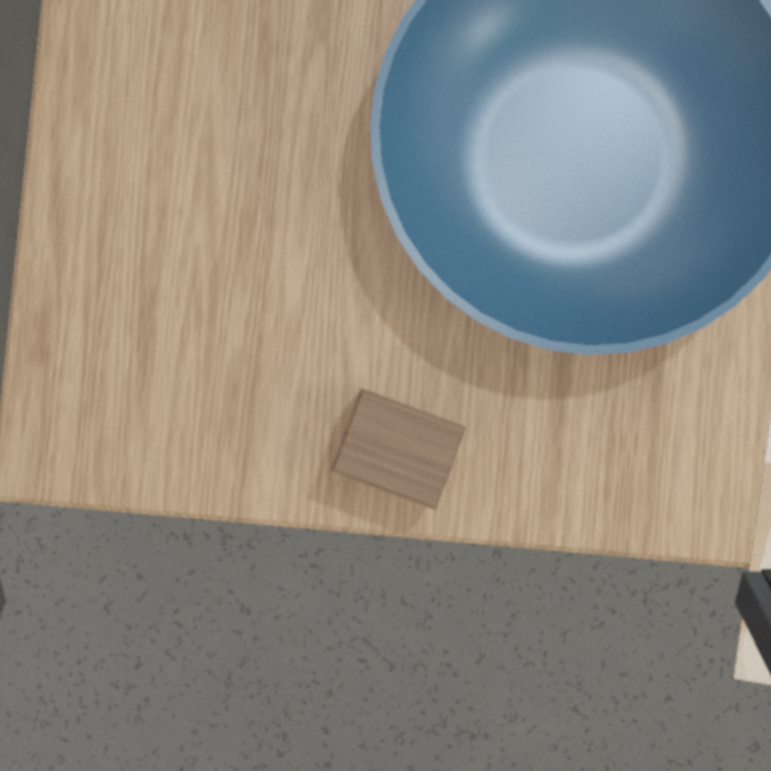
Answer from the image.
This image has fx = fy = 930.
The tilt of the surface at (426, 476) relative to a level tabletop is 0°.
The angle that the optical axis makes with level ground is 87°.
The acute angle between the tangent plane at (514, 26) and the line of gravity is 58°.
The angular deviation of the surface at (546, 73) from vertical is 90°.
